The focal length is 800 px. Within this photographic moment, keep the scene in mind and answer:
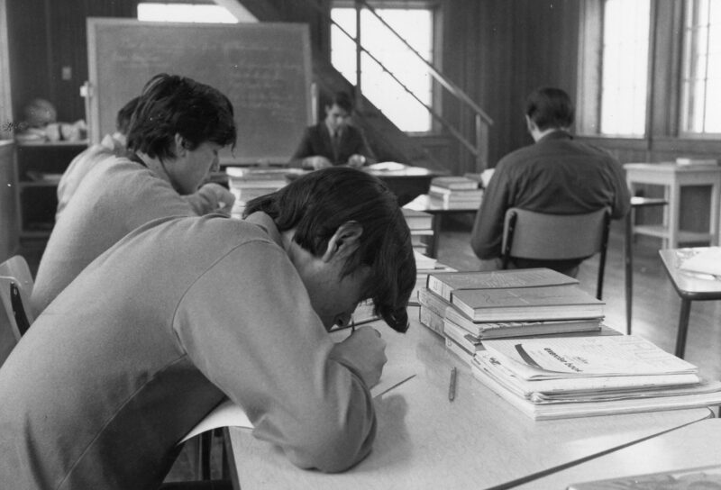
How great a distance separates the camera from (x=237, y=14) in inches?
265

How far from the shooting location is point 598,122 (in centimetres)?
770

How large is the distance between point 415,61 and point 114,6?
304 centimetres

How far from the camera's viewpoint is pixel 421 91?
8.51 m

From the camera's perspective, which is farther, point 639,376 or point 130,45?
point 130,45

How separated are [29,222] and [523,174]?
17.9 ft

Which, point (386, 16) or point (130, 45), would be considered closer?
point (130, 45)

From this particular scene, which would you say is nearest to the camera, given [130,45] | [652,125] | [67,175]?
[67,175]

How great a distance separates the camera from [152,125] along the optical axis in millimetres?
2070

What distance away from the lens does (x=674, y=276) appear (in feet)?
6.83

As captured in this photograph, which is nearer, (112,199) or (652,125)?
(112,199)

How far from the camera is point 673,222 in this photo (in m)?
5.82

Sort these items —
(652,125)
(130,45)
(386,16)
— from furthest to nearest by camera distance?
(386,16)
(652,125)
(130,45)

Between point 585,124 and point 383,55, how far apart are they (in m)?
2.17

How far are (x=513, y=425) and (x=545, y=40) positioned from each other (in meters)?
7.92

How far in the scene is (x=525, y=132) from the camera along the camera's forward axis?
28.8ft

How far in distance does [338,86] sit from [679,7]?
283 centimetres

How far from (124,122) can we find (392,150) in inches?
172

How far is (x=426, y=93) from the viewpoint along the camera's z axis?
853cm

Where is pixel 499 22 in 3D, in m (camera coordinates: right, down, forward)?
(1.49, -2.38, 8.57)

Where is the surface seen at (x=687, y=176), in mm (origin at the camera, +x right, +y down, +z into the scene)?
(2348, -489, 5754)

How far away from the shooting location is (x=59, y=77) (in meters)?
7.65

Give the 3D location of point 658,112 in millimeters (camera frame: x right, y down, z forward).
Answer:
(2459, -1097, 6609)
